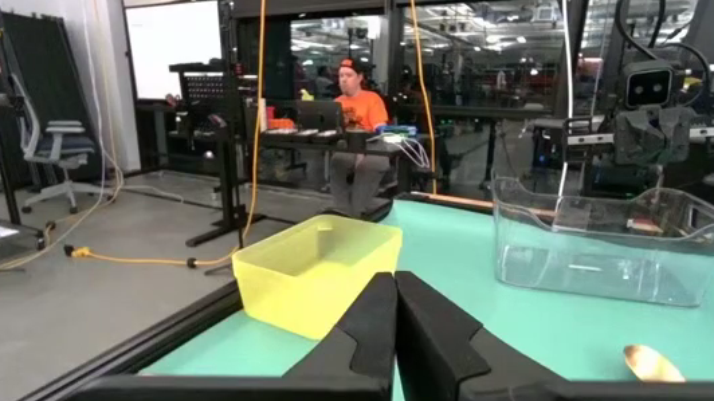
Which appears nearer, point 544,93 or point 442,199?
point 442,199

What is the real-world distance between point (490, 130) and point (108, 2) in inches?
139.68

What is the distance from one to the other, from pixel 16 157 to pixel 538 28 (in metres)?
4.253

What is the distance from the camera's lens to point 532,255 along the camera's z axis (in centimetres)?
51.0

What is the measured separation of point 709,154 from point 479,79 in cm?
322.8

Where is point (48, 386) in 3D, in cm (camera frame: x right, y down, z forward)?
(-23.2, 14.0, 31.5)

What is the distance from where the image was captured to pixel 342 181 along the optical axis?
2985 mm

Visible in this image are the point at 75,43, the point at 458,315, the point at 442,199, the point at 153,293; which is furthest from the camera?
the point at 75,43

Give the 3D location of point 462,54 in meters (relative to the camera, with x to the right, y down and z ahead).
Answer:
(0.848, -1.177, 3.542)

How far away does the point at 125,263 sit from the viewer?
2.553 meters

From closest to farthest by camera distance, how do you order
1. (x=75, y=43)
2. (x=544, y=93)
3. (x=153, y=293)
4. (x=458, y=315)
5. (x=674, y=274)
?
(x=458, y=315), (x=674, y=274), (x=153, y=293), (x=544, y=93), (x=75, y=43)

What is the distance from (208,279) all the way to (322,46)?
2189 millimetres

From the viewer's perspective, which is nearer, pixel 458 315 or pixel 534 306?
pixel 458 315

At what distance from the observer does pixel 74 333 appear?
6.077 ft

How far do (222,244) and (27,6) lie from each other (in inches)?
108.90

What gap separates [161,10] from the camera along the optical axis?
359.0cm

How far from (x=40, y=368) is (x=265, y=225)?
1710 millimetres

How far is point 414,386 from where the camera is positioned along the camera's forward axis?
0.263ft

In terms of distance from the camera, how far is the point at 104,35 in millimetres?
3950

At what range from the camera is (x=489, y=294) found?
512 millimetres

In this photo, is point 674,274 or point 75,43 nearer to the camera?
point 674,274

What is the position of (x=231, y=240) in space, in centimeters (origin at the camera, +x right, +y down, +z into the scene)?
(-84.3, 27.1, 289.6)

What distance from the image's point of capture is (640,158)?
1.553 ft
